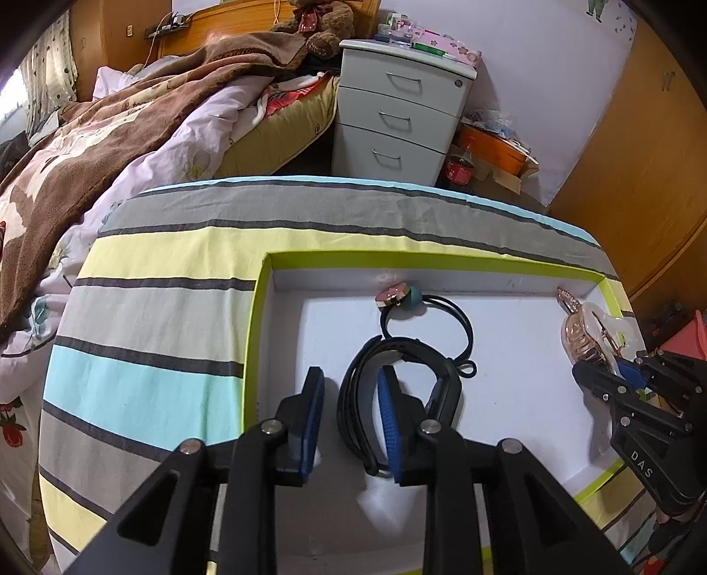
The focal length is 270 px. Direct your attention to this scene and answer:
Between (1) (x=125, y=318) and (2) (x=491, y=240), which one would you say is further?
(2) (x=491, y=240)

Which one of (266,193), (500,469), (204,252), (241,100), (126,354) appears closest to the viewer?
(500,469)

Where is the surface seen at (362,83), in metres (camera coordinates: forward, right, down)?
(0.618, 0.038, -0.664)

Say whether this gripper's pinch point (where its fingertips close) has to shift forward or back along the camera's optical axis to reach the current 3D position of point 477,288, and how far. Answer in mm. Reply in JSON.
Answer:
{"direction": "forward", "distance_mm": 33}

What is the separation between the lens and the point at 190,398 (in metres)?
0.116

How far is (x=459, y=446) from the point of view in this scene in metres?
0.066

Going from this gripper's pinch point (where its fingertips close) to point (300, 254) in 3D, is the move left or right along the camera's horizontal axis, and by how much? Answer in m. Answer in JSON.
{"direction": "left", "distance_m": 0.024}

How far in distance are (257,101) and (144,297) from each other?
2.149 ft

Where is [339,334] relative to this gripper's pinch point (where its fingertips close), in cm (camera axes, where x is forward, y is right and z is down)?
(1.2, -0.5, -1.9)

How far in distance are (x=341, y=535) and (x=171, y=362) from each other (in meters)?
0.124

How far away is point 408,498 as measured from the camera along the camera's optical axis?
0.103 metres

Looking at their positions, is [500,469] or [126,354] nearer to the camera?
[500,469]

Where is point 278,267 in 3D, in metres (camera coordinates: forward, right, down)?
(0.134, -0.036, -0.019)

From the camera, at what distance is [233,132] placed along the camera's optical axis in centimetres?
46.5

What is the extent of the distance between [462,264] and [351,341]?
0.252ft

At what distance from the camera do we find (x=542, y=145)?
84.6 cm

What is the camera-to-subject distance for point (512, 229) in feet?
0.708

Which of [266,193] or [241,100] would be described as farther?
[241,100]

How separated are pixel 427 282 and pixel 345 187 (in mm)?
112

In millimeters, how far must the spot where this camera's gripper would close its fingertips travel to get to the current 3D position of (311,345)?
24

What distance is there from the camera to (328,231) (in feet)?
0.595

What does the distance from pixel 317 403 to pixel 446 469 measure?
5.3cm

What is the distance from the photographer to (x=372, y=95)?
64.3 centimetres

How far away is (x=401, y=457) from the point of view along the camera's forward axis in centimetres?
6.7

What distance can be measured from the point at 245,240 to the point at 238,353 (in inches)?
3.11

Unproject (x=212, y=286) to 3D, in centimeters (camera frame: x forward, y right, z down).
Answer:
(14.9, -8.3, -1.1)

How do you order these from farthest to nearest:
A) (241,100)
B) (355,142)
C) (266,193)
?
(355,142) → (241,100) → (266,193)
